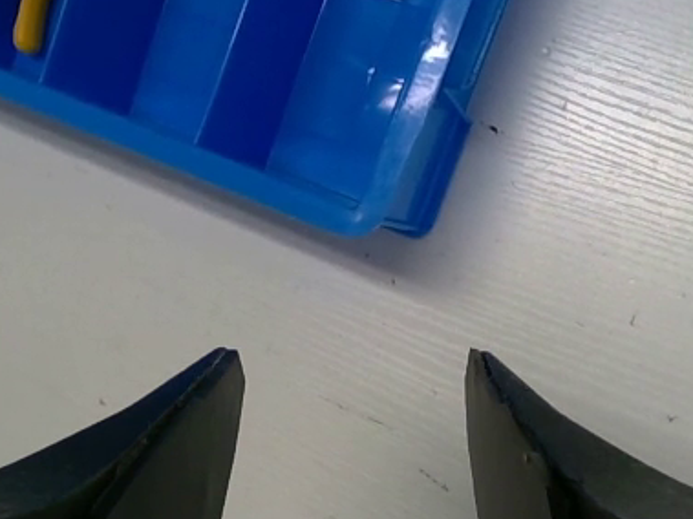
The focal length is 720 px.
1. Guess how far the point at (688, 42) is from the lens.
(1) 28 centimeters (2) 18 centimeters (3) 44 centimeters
1
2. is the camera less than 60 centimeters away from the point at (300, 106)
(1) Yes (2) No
1
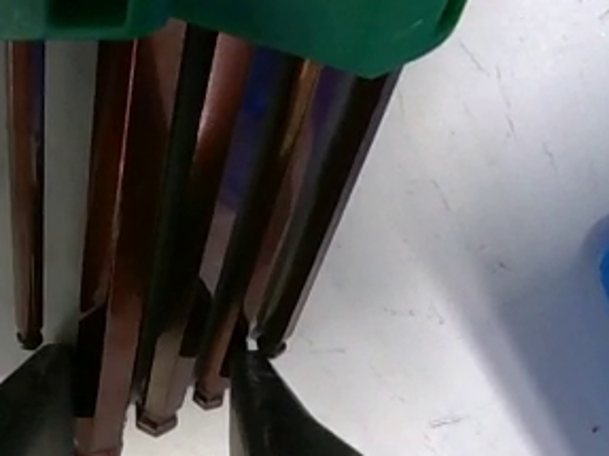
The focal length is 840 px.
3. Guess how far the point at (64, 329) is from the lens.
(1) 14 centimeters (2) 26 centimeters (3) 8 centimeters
1
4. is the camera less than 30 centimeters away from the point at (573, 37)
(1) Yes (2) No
1
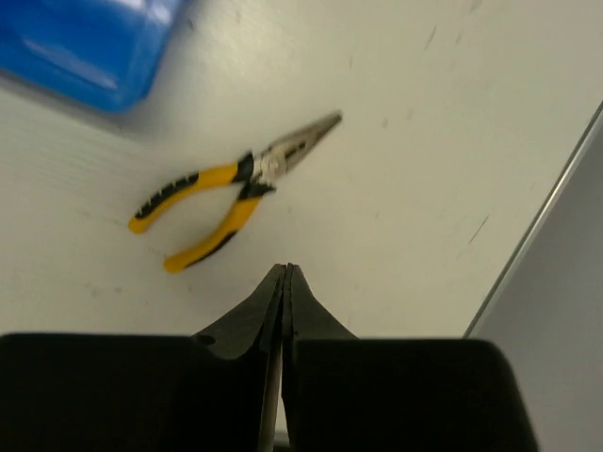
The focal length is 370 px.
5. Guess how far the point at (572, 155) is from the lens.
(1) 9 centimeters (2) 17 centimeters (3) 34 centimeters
3
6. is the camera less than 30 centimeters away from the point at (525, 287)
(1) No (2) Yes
1
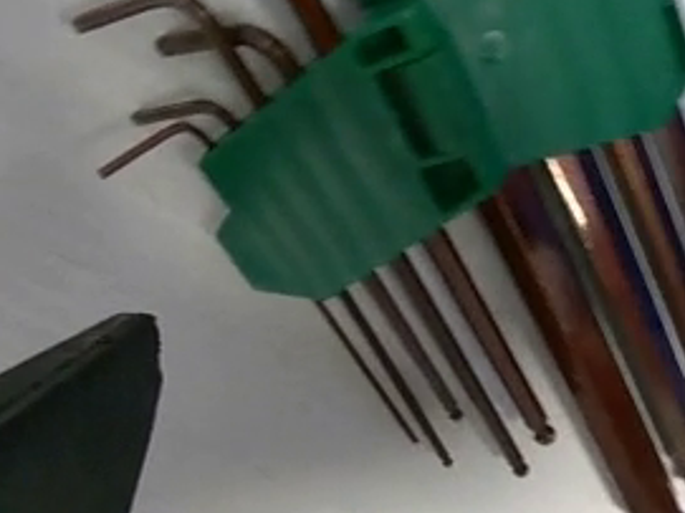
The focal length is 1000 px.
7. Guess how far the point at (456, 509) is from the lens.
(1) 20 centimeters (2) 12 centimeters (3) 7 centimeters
1
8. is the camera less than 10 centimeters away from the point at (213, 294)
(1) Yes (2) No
2
